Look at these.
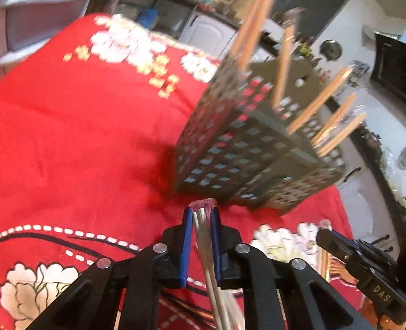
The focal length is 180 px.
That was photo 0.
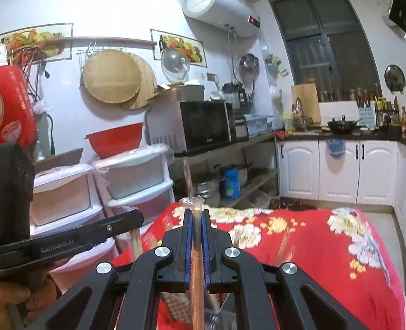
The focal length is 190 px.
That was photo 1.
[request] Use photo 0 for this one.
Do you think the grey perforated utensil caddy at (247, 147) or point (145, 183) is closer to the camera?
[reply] the grey perforated utensil caddy at (247, 147)
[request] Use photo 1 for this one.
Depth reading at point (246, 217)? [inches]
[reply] around 24.4 in
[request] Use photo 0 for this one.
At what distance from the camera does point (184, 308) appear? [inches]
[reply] around 4.3 in
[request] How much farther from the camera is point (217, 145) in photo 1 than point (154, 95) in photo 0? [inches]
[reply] 33.7 in
